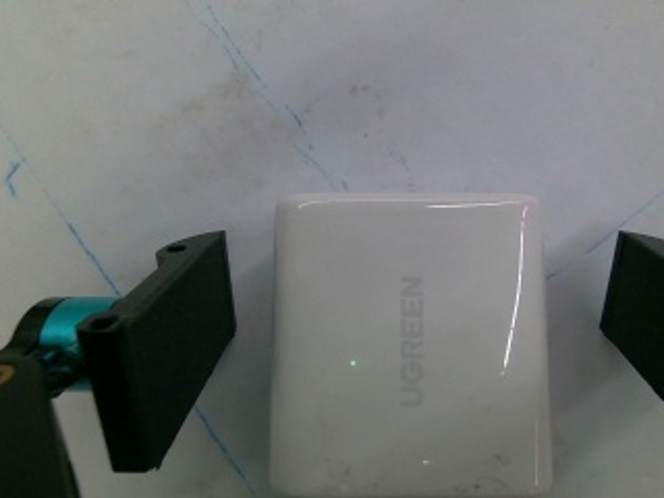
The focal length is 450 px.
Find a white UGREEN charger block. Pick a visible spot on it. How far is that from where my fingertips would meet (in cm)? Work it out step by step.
Where the fingertips would meet: pixel (416, 279), depth: about 11.4 cm
White UGREEN charger block: pixel (409, 397), depth: about 7.0 cm
Ahead = object depth - fingertip depth = 7.0 - 11.4 = -4.4 cm
Right of the fingertips: about -0.5 cm
Down from the fingertips: about 1.6 cm
Total distance = sqrt(ahead^2 + right^2 + down^2) = sqrt((-4.4)^2 + (-0.5)^2 + 1.6^2) = 4.7 cm
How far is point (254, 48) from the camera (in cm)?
10.6
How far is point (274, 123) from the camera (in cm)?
10.4
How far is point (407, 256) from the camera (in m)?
0.07
